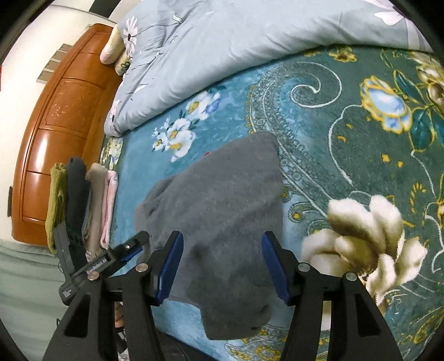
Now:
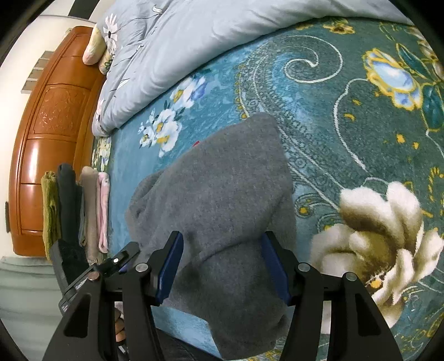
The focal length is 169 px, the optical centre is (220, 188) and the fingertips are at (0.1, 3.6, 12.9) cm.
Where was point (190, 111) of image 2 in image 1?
[204, 123]
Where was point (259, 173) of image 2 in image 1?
[255, 180]
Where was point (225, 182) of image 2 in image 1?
[227, 186]
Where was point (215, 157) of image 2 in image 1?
[221, 165]
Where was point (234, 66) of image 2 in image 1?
[247, 86]
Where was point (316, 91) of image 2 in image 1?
[315, 115]
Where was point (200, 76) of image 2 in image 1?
[216, 91]
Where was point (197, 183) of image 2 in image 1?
[204, 186]
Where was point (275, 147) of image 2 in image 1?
[271, 159]
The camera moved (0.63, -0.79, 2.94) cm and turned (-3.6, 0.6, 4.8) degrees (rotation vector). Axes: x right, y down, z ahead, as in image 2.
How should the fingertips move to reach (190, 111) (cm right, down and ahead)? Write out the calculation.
Same point in image 1: (204, 123)
Lens distortion: small
Without the rotation = (204, 123) rotated by (3.6, -0.6, -4.8) degrees = (196, 112)
Parallax in x = 196 - 190 = 6 px, too small to triangulate
Depth by eye ~ 25.2 cm
Right of the camera ~ -5.0 cm
Down from the camera ~ -12.4 cm
Offset = (right, down, depth) - fingertips = (-5.0, -12.4, 25.2) - (0.1, 3.6, 12.9) = (-5.1, -16.0, 12.3) cm
If I closed now, would that point be between the fingertips? no
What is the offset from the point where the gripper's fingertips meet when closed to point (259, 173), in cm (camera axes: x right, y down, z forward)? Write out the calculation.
Same point in image 1: (255, 180)
Lens distortion: small
Without the rotation = (255, 180) rotated by (3.6, -0.6, -4.8) degrees = (252, 167)
Parallax in x = 252 - 259 = -7 px, too small to triangulate
Depth by eye ~ 14.7 cm
Right of the camera = (x - centre x) * depth / focal length = (259 - 220) * 14.7 / 169 = 3.4 cm
Down from the camera = (y - centre y) * depth / focal length = (173 - 188) * 14.7 / 169 = -1.3 cm
Offset = (right, down, depth) - fingertips = (3.4, -1.3, 14.7) - (0.1, 3.6, 12.9) = (3.3, -4.9, 1.8) cm
If I closed now, would that point be between the fingertips? no
